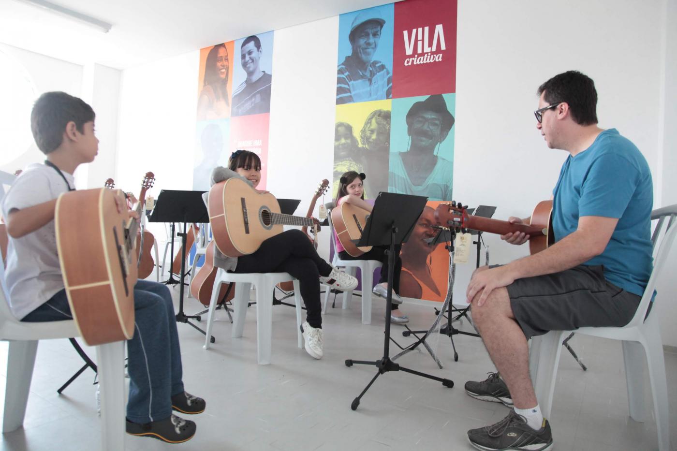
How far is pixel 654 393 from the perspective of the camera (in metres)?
1.40

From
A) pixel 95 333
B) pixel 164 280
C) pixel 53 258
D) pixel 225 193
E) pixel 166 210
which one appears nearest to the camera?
pixel 95 333

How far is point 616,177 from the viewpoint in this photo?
135cm

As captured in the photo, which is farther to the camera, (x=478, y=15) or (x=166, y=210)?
(x=478, y=15)

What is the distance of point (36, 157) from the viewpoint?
6320mm

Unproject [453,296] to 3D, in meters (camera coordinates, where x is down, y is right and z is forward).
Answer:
(0.67, 1.09, 3.88)

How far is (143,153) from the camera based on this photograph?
21.7ft

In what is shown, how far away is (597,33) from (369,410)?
349 centimetres

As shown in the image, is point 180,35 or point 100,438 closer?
point 100,438

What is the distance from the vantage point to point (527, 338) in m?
1.42

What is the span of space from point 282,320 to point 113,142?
5.55 meters

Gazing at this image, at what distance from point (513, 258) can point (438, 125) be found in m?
1.46

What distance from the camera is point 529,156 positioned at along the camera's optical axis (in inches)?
142

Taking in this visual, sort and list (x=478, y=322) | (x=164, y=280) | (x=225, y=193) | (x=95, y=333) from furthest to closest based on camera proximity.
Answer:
1. (x=164, y=280)
2. (x=225, y=193)
3. (x=478, y=322)
4. (x=95, y=333)

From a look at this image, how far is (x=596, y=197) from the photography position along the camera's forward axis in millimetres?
1358

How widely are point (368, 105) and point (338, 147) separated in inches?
22.2

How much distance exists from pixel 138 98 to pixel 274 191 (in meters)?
3.44

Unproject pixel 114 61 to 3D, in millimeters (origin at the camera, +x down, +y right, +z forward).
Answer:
(-2677, -3652, 6691)

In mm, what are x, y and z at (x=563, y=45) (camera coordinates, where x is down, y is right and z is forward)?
(-1535, 1911, 3486)

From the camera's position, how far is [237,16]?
4.88 meters

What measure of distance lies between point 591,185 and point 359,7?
387cm

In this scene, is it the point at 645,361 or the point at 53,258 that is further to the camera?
the point at 645,361

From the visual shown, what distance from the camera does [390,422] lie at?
1598 mm
